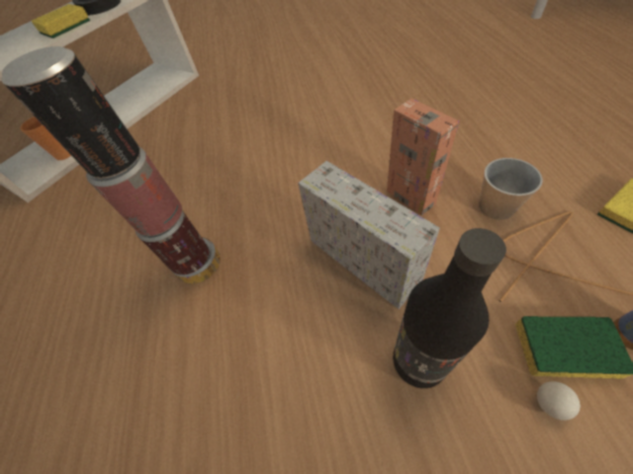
the spot at pixel (466, 305) depth estimate: 26.7 centimetres
more distant of the ball at (558, 400) / the box at (419, 154): the box
depth reading for the spot at pixel (273, 81): 95.4 centimetres
the can at (179, 247) vs the spot at pixel (432, 362) farther: the can at (179, 247)
depth at the spot at pixel (544, 306): 49.1 centimetres
